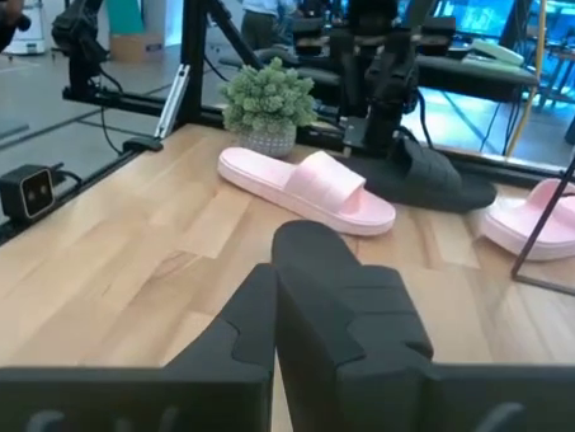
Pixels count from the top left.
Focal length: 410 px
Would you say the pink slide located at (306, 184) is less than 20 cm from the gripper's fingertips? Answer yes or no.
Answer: No.
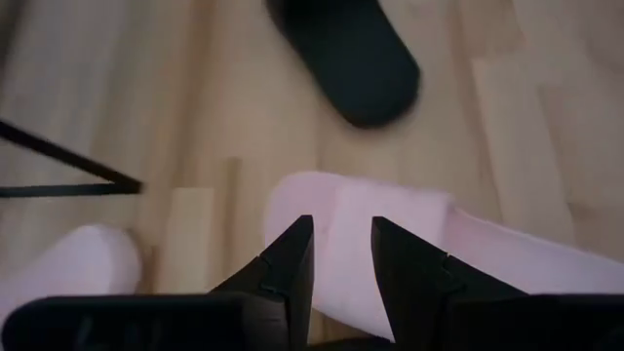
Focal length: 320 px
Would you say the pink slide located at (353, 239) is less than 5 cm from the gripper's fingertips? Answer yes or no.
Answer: No.
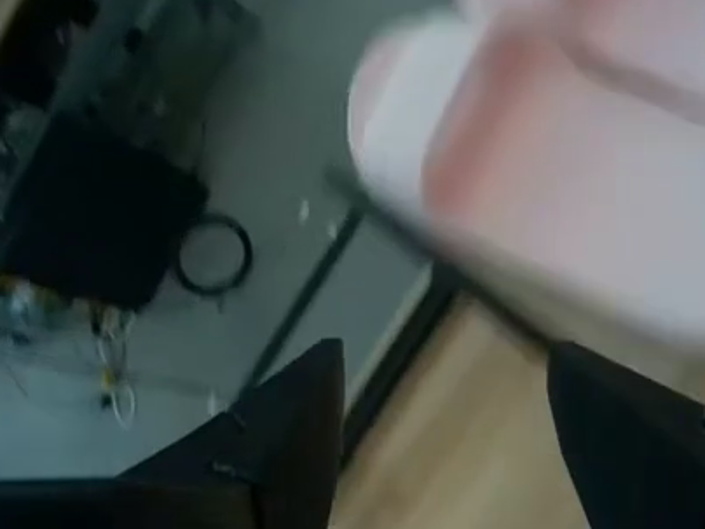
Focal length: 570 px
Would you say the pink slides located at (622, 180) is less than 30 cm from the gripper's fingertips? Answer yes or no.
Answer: Yes.
